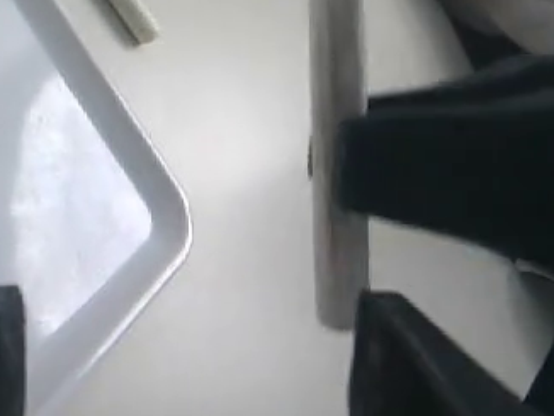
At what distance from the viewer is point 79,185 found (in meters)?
0.376

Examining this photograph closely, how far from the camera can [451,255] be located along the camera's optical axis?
2.118 feet

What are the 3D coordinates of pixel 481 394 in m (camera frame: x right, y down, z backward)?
(0.021, 0.019, -0.093)

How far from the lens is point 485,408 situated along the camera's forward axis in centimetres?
9.0

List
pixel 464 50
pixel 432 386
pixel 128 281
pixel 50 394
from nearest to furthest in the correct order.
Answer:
1. pixel 432 386
2. pixel 50 394
3. pixel 128 281
4. pixel 464 50

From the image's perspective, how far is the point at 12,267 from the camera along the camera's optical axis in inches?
13.19

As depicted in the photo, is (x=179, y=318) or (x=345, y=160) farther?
(x=179, y=318)

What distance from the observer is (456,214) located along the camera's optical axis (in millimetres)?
178

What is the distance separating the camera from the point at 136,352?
14.73 inches

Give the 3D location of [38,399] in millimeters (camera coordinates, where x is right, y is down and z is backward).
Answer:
(-93, 74, -326)

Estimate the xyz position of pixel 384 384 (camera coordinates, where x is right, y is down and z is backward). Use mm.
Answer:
(13, 21, -108)

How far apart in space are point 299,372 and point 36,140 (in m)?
0.192

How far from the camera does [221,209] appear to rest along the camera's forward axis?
0.454 metres

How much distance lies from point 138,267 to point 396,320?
11.57 inches

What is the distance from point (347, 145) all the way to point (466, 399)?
9.0 cm

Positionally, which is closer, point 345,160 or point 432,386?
point 432,386

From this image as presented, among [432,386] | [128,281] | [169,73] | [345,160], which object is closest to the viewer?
[432,386]

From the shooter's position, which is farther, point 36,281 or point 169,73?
point 169,73

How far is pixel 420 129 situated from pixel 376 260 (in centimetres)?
39.2

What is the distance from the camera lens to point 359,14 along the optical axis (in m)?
0.171

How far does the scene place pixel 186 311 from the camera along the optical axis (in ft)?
1.335

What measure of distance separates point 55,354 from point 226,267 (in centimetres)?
12.3

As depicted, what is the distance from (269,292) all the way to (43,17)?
0.619 ft
